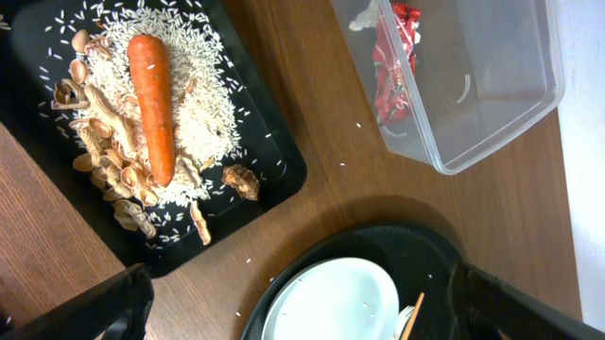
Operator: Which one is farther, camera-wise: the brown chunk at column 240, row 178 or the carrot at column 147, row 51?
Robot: the brown chunk
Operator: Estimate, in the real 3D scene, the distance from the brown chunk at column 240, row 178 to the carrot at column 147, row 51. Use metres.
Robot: 0.137 m
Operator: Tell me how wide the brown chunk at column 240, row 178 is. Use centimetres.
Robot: 2.4 cm
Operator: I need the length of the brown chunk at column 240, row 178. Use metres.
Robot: 0.043 m
